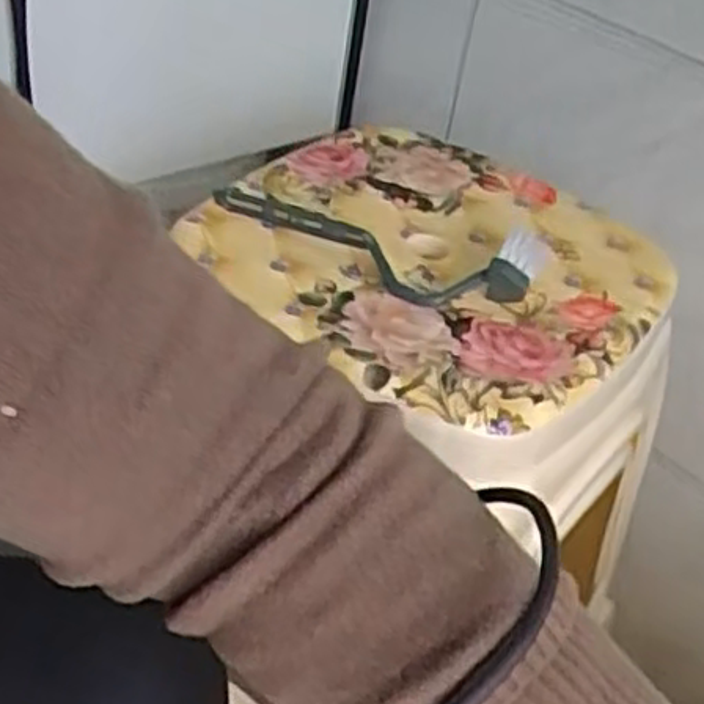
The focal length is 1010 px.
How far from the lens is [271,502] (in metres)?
0.29

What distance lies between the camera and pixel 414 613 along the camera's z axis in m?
0.28

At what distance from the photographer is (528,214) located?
2.343ft

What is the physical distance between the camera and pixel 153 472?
0.27 meters

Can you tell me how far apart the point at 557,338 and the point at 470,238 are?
4.51 inches

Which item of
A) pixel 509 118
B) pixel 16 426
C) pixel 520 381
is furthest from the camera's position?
pixel 509 118

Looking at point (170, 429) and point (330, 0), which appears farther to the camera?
point (330, 0)

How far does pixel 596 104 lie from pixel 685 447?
290 millimetres

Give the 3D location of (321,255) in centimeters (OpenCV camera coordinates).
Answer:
(-1.9, -6.0, 63.3)

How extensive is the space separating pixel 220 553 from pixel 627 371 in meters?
0.38

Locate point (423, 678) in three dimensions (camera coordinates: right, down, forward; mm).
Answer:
(19, 87, 270)

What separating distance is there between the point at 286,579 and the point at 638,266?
17.85 inches

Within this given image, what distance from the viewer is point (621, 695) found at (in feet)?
0.89

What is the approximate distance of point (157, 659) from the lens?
0.44 m

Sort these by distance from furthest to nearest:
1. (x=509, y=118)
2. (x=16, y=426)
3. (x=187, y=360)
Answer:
(x=509, y=118), (x=187, y=360), (x=16, y=426)

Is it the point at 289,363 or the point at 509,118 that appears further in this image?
the point at 509,118

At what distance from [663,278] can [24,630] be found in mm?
435

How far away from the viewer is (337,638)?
10.91 inches

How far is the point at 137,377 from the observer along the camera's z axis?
26.6 centimetres

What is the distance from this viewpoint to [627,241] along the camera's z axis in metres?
0.70

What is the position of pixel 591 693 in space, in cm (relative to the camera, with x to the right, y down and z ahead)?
(6.3, 9.0, 27.0)
